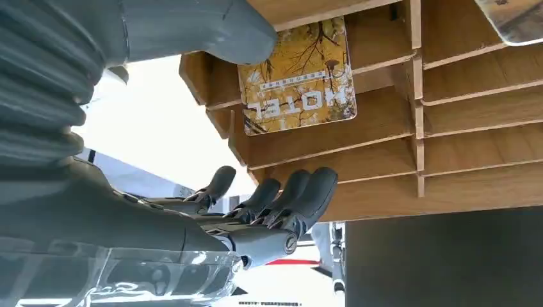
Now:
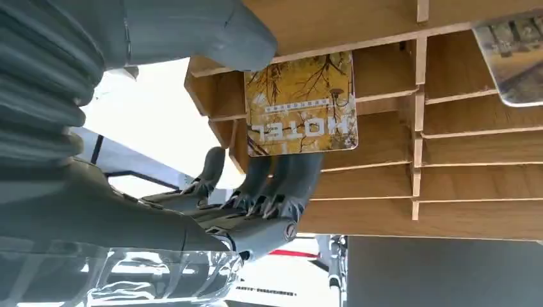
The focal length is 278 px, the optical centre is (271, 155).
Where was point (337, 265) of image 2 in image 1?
[340, 269]
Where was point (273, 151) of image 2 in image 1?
[271, 128]
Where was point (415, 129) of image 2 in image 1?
[415, 97]
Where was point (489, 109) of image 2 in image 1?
[486, 70]
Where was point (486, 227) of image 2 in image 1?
[493, 197]
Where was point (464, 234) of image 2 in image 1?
[471, 206]
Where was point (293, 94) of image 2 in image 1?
[288, 70]
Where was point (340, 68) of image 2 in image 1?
[334, 40]
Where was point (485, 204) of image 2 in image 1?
[488, 175]
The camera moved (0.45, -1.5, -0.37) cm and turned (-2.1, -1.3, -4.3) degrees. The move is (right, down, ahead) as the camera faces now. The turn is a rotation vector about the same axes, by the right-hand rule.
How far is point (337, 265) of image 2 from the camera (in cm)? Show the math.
Match in image 1: (340, 269)
Lens distortion: small
With the camera's turn undone = (340, 269) rotated by (2.1, 1.3, 4.3) degrees = (337, 263)
Disparity in y = 263 - 265 = -2 px, too small to triangulate
Estimated depth ≈ 197.5 cm
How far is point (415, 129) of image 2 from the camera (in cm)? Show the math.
Match in image 1: (415, 97)
Lens distortion: small
With the camera's turn undone = (415, 97) rotated by (2.1, 1.3, 4.3) degrees = (429, 97)
Disparity in y = 97 - 129 = -32 px
Pixels from centre = 97 - 155 = -58 px
Depth = (focal length × move down - pixels from centre × move ahead) / disparity = (278 × (-1.5) - (-58) × (-0.37)) / (-32) = (-417 - 21.46) / (-32) = -438.46 / (-32) = 13.7 cm
